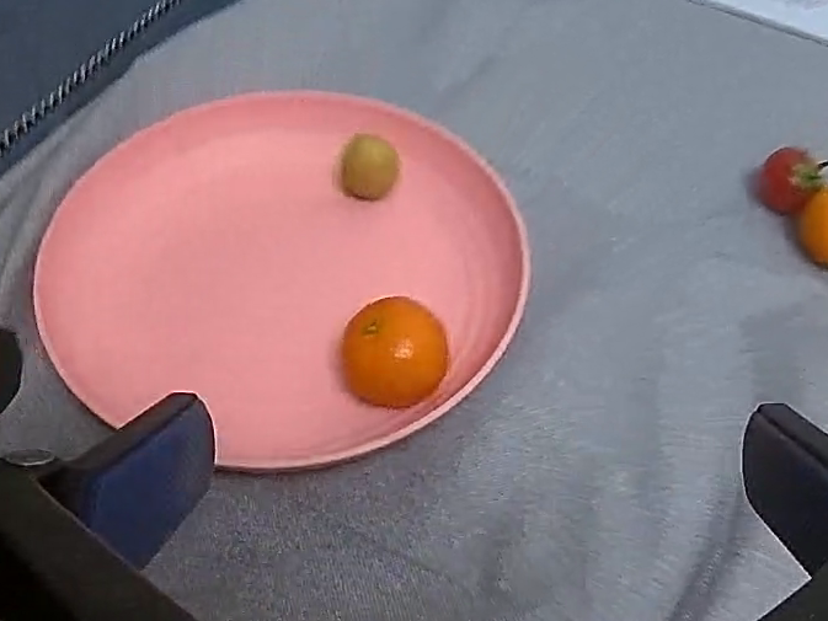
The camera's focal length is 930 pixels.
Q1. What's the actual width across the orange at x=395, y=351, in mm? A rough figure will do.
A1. 39

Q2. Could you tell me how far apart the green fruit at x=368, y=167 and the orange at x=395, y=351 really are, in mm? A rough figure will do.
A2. 105

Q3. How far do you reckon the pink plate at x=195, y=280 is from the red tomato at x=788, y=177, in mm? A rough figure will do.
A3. 272

